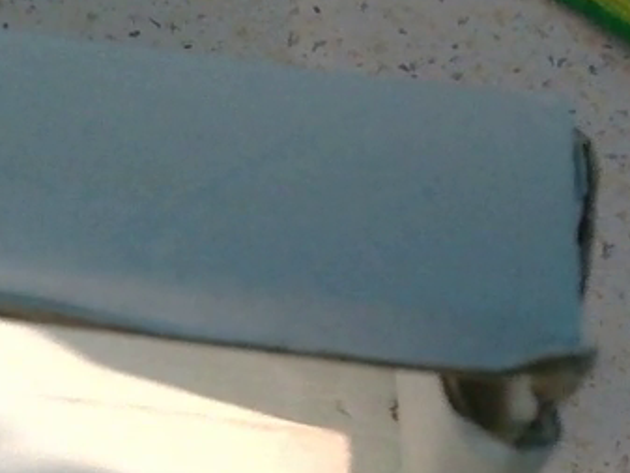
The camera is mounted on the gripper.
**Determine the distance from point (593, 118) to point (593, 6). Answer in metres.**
0.024 m

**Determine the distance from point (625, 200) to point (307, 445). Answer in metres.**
0.086 m

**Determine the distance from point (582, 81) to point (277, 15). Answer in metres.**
0.069 m

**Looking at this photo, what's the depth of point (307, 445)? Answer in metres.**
0.145 m

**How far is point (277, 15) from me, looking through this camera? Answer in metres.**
0.169 m

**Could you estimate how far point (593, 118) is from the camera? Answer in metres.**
0.159 m

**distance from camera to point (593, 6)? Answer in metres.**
0.157 m

